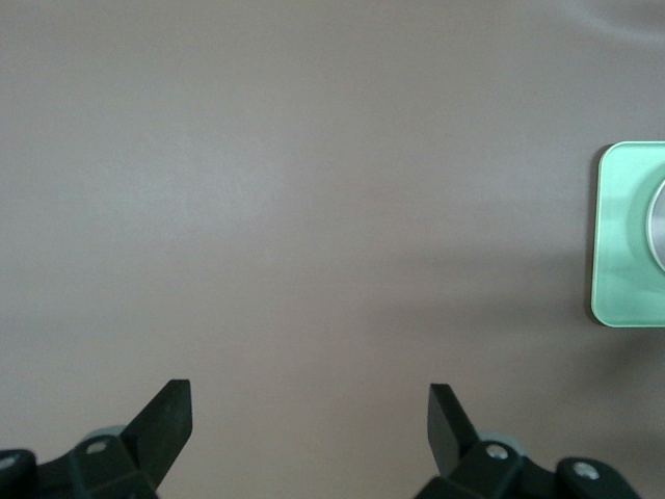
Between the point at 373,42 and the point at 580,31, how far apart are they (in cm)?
29.0

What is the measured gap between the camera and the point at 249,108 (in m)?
0.566

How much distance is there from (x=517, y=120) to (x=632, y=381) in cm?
42.4

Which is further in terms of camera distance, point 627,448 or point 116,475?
point 627,448

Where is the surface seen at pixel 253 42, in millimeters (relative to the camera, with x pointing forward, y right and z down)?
(559, -116, -296)

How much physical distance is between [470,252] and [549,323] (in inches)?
6.32

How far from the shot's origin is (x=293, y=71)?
56.2 centimetres

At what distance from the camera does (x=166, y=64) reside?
56.1 cm

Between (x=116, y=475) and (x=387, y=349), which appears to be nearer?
(x=116, y=475)

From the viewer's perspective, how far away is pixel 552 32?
55.9 cm

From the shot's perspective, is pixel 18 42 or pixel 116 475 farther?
pixel 18 42

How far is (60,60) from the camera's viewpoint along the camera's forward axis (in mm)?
559

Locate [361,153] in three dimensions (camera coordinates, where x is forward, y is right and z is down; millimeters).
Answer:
(571, 36, -143)

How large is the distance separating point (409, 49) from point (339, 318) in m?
0.394

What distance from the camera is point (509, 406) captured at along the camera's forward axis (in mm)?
600

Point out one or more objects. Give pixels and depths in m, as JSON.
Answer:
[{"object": "green tray", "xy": [629, 235], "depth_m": 0.578}]

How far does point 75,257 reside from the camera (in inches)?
22.87

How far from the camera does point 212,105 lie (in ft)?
1.854
